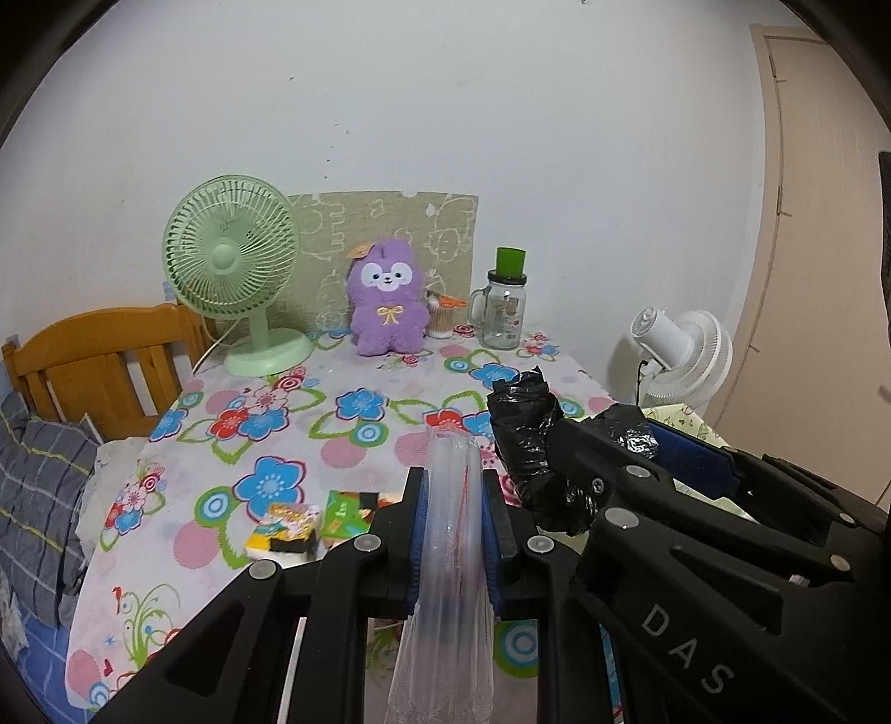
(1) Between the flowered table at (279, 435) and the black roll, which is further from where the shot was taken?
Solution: flowered table
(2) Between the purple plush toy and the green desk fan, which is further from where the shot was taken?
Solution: purple plush toy
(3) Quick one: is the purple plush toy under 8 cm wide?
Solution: No
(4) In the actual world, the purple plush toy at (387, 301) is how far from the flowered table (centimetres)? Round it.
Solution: 30
